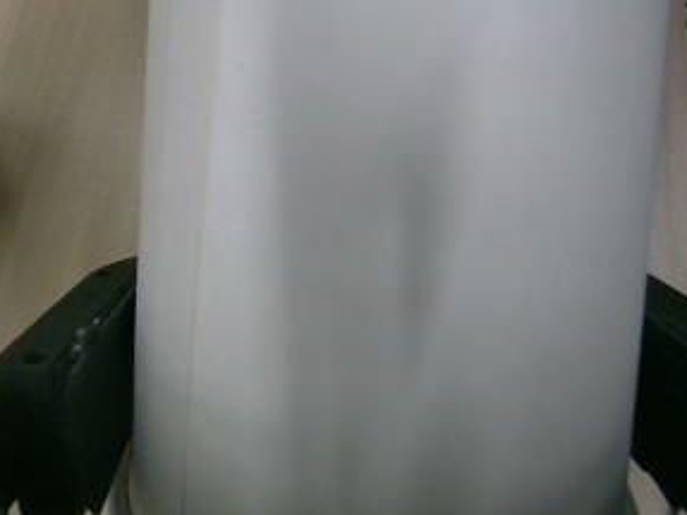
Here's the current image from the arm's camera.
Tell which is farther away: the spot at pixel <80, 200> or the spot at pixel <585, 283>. spot at pixel <80, 200>
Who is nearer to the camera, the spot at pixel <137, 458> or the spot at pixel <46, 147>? spot at pixel <137, 458>
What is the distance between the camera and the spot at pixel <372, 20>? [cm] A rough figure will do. 5
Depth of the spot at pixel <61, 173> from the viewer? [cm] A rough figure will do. 15
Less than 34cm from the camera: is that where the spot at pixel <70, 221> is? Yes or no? yes
